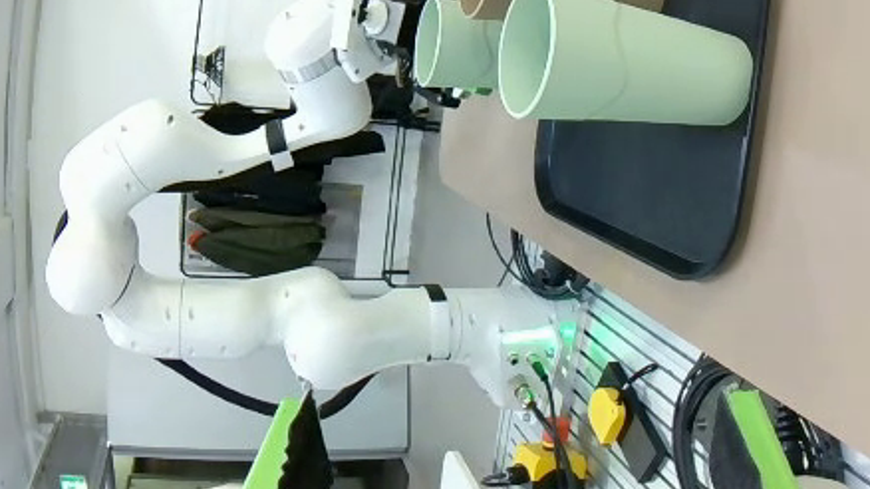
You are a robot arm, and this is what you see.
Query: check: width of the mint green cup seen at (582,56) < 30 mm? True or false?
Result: false
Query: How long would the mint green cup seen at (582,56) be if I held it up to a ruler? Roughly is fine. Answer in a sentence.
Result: Judging from the image, the mint green cup seen at (582,56) is about 173 mm long.
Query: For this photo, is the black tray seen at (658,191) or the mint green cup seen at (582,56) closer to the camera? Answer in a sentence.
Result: The black tray seen at (658,191) and the mint green cup seen at (582,56) differ in depth, and the closer of them is the mint green cup.
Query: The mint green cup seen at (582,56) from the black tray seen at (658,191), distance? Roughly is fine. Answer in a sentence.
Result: Taking depth into account, the mint green cup seen at (582,56) and the black tray seen at (658,191) are 200 mm apart.
